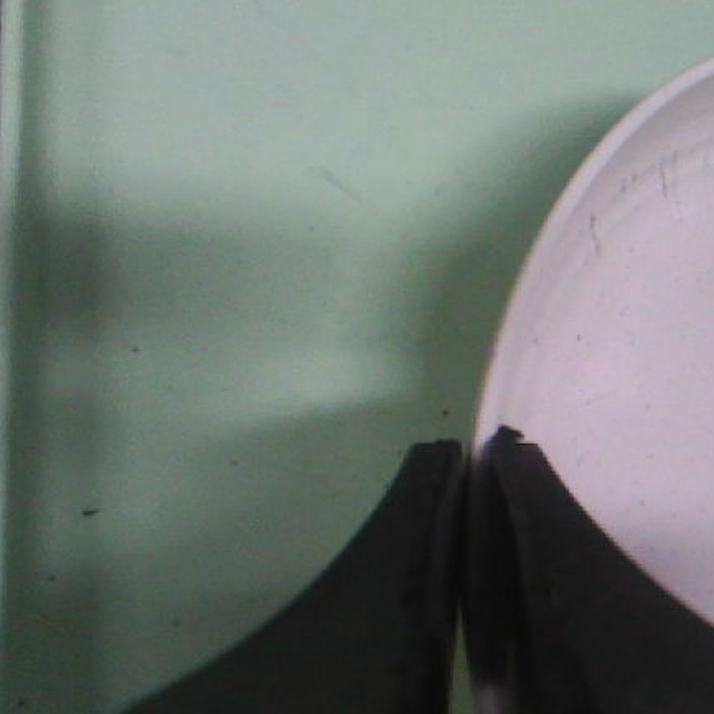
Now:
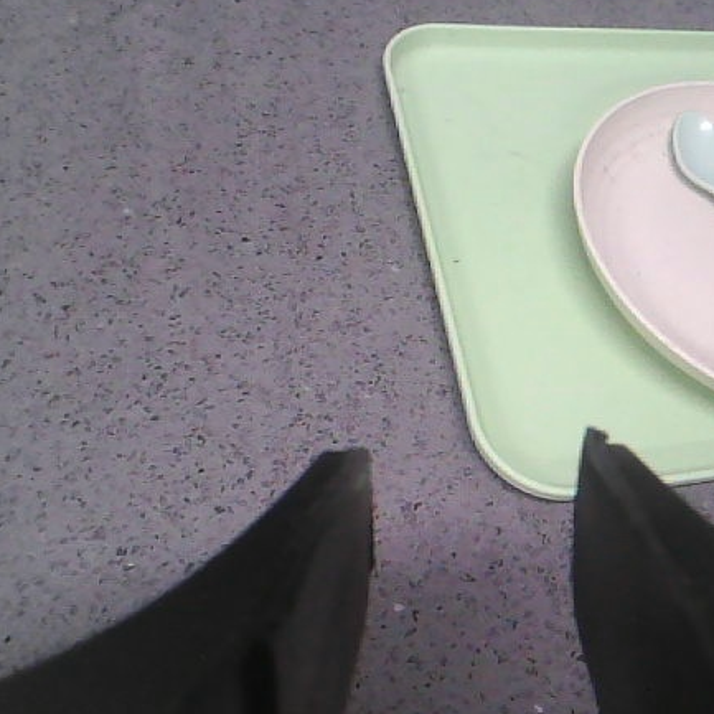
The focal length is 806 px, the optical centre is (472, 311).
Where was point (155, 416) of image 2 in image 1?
out of view
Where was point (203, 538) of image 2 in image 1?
out of view
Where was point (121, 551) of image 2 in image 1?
out of view
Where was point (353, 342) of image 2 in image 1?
out of view
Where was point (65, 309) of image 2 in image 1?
out of view
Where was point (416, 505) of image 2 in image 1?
out of view
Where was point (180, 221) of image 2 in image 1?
out of view
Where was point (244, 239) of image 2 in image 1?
out of view
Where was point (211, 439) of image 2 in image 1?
out of view
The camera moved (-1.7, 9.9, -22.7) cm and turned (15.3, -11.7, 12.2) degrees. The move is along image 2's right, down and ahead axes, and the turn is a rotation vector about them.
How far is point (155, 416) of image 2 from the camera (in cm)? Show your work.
Same point in image 1: out of view, so can't triangulate
Depth by eye ≈ 28.8 cm
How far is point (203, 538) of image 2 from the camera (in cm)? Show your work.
Same point in image 1: out of view, so can't triangulate
Depth by eye ≈ 26.7 cm
